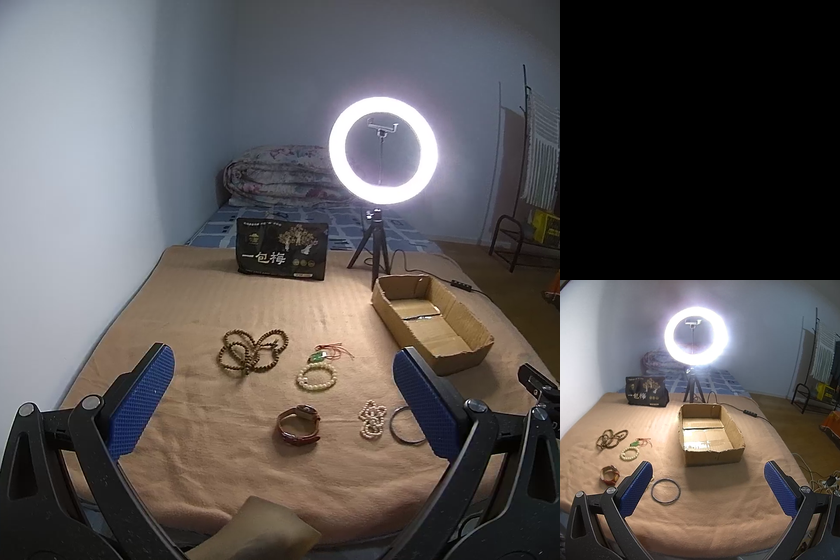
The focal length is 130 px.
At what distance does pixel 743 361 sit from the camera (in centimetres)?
167.3

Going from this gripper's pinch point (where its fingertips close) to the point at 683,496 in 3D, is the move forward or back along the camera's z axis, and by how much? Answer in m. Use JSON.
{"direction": "forward", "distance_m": 0.136}

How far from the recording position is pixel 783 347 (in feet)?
4.85

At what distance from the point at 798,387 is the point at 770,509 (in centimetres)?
211.8

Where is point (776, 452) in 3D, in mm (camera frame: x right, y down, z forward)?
(264, 111, 396)

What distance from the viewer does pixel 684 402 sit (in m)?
0.68

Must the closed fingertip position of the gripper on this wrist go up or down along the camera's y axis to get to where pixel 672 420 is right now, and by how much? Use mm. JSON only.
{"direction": "up", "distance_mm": 40}

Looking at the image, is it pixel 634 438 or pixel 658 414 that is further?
pixel 658 414

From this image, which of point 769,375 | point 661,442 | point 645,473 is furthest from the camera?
point 769,375

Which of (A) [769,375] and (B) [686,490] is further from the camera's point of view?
(A) [769,375]

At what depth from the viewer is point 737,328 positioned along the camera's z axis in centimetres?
141.4

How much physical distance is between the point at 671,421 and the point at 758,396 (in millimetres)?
1702

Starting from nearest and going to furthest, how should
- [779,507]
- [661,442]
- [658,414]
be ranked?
[779,507]
[661,442]
[658,414]

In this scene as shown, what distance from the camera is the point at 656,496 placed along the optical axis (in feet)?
0.84

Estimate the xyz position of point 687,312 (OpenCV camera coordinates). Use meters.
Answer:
(-0.061, -0.442, 0.410)

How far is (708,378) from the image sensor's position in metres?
1.22

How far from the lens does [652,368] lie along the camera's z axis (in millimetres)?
1234

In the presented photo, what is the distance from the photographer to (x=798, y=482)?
0.914 ft

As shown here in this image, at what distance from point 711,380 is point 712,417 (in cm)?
67.1

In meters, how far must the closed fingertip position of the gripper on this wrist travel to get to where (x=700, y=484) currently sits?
0.20

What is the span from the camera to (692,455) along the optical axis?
30.8 cm

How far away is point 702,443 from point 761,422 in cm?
31.3

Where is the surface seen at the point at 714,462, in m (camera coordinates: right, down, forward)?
(0.037, 0.114, 0.339)

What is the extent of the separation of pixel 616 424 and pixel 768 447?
0.60 meters

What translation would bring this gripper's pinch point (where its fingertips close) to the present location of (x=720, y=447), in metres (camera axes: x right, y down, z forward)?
(0.053, 0.045, 0.270)

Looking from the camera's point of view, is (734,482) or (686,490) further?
(734,482)

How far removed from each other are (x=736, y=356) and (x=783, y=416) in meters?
1.02
